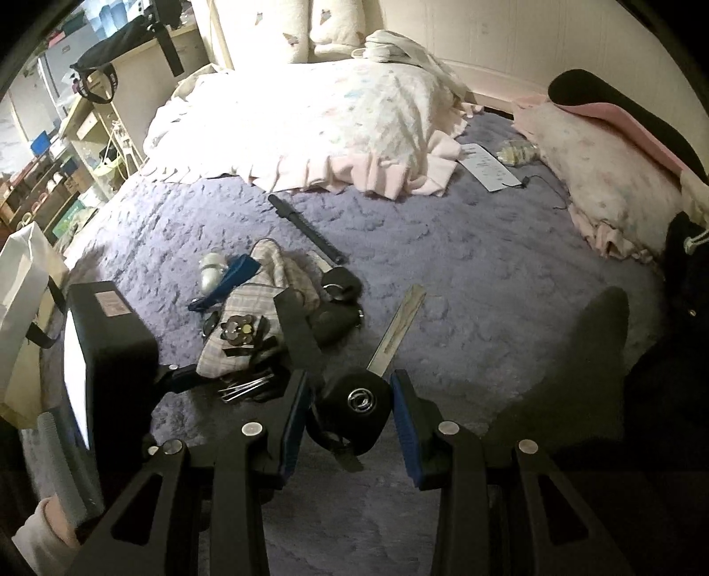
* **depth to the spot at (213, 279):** 23 cm.
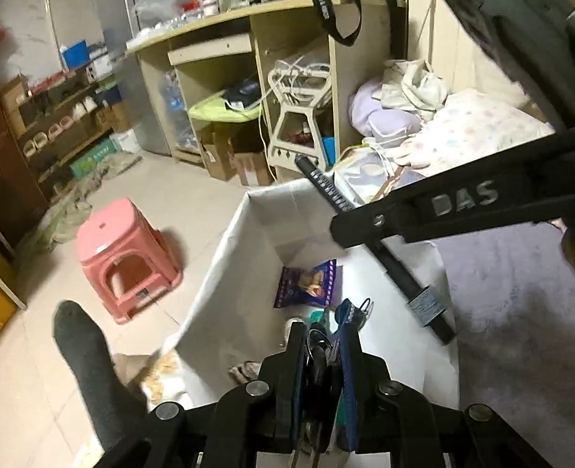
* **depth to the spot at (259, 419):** 7 cm.
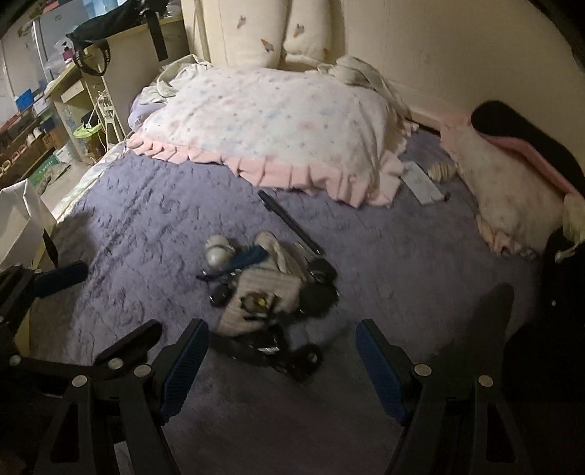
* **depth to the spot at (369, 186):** 33 cm.
